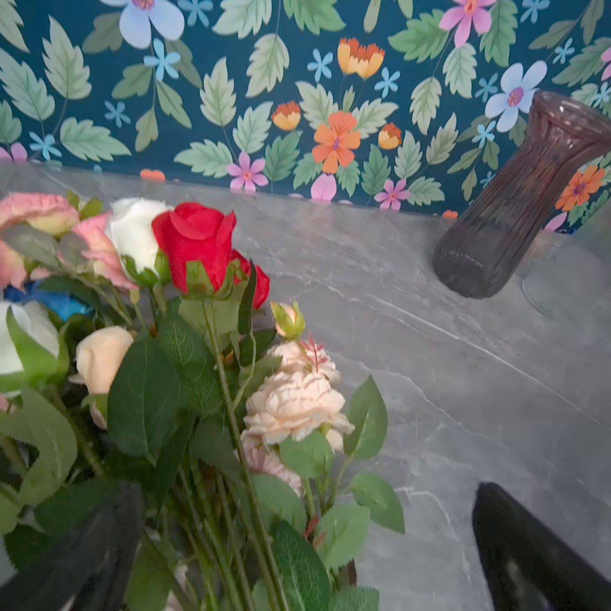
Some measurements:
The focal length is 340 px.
(1) If the gripper must move toward the pale pink peony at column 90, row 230, should it shift right or left in this view?
1. right 2. left
Solution: 2.
(2) Turn this picture through a full turn: is the pale pink peony then on the left or right of it?
1. right 2. left
Solution: 2.
